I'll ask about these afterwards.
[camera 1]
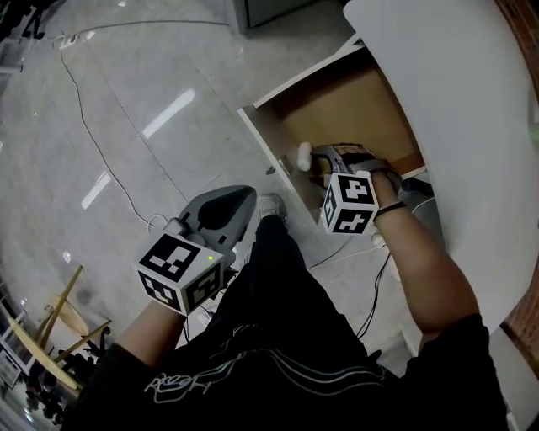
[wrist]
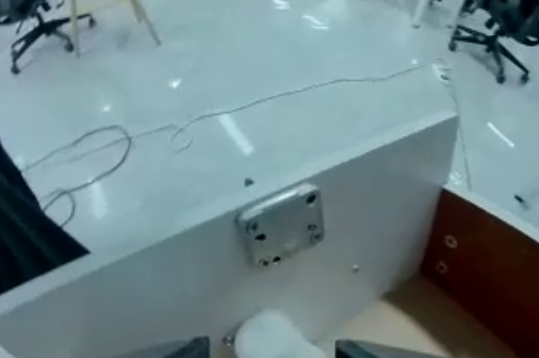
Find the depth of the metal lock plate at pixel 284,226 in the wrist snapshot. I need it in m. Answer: 0.130 m.
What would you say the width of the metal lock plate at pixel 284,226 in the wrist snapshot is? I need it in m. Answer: 0.044 m.
